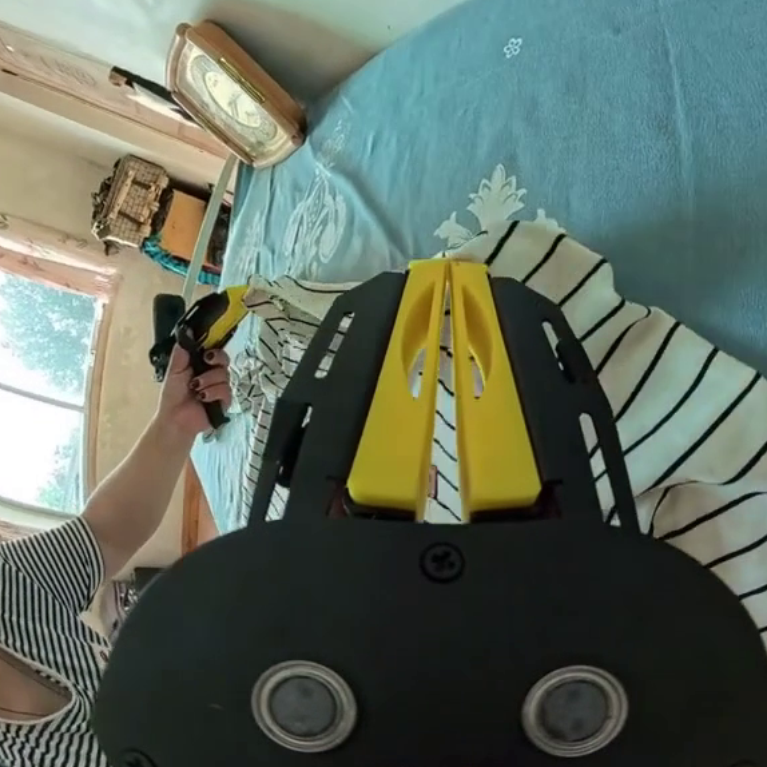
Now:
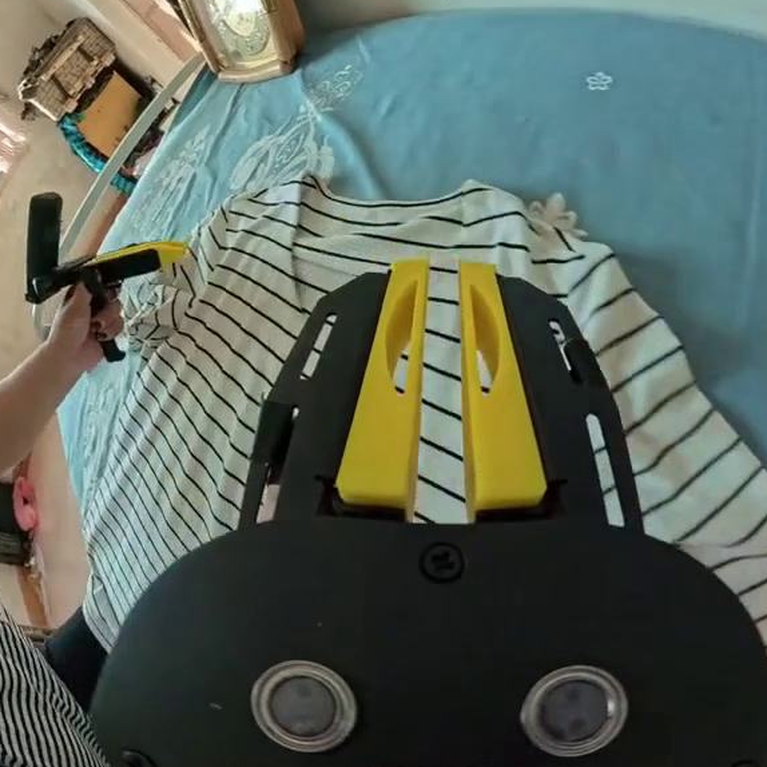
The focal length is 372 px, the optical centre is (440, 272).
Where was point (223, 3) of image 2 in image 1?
[229, 107]
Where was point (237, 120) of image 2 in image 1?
[276, 197]
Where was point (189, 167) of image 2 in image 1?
[253, 249]
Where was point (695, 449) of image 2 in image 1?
[663, 370]
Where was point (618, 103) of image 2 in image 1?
[530, 58]
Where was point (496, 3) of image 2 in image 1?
[429, 13]
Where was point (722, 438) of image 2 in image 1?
[694, 353]
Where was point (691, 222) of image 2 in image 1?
[616, 140]
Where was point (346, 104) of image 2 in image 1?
[344, 155]
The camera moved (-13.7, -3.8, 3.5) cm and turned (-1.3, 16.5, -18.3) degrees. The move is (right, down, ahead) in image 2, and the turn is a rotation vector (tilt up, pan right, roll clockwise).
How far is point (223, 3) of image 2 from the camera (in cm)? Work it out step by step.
Same point in image 1: (229, 107)
Lens distortion: too large to triangulate
Depth ≈ 76.7 cm
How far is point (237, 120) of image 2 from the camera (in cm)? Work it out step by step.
Same point in image 1: (276, 197)
Lens distortion: too large to triangulate
Depth ≈ 80.8 cm
